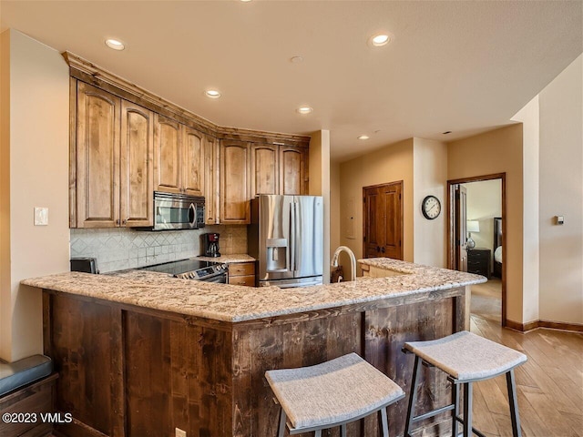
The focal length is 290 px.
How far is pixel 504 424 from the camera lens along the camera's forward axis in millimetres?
1929

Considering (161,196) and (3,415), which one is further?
(161,196)

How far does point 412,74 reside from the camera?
2285mm

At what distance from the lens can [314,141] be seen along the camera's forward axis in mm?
3941

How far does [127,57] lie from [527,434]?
3744 mm

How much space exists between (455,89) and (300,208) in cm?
196

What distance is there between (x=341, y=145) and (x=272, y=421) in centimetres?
404

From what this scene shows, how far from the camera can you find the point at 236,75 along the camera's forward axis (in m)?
2.30

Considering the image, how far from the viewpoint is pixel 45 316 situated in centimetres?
191

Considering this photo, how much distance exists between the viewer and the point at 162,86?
2518mm

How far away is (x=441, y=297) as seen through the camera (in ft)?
5.60

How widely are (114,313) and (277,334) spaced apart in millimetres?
931

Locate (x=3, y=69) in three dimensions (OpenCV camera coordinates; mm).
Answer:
(-1804, -932, 1783)

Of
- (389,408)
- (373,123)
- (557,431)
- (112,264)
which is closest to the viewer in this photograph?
(389,408)

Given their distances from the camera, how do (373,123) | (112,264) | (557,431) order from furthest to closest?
(373,123)
(112,264)
(557,431)

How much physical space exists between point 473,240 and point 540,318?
3.55 m

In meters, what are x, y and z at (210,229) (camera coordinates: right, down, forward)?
(-1.16, 0.16, 4.09)

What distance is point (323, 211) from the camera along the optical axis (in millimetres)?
3785

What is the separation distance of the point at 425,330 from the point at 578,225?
10.8 ft

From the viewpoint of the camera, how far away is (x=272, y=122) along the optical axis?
346 centimetres

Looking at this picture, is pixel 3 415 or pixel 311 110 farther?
pixel 311 110

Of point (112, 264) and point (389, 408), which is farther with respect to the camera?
point (112, 264)

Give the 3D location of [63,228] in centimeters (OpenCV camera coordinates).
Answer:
(-162, 7, 202)
